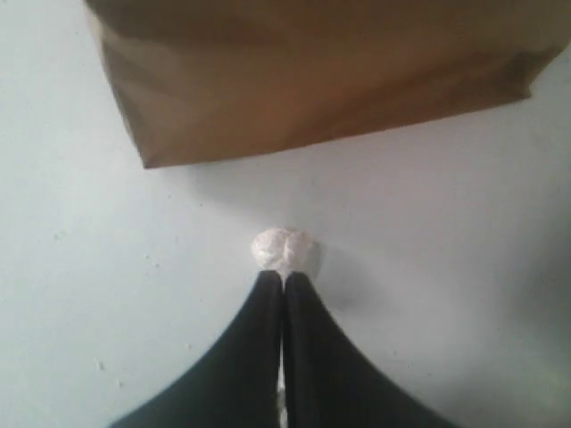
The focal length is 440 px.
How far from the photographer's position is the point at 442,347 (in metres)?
0.140

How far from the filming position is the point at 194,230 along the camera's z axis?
15.0 cm

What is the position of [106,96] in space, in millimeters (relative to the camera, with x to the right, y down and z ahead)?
(-65, -36, 161)

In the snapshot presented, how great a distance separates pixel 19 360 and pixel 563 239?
0.181 m

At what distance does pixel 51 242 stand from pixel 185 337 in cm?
5.6

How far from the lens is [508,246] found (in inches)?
5.80

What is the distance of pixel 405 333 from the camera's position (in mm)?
141

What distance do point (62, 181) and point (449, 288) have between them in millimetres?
136

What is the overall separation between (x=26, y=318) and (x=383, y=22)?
13.9cm

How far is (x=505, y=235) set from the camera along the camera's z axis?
14.8 cm

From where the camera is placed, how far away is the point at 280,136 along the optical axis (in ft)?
0.478

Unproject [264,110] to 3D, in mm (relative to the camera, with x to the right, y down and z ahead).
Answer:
(-6, -24, 124)

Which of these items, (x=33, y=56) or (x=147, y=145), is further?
(x=33, y=56)

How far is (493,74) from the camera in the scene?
153 millimetres

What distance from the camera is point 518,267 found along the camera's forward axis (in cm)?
14.6

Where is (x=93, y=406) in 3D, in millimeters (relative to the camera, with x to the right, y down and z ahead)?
(-59, 65, 137)

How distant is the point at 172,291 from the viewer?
0.145m

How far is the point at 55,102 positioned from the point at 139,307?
3.17 inches

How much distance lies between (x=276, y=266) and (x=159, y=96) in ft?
0.217
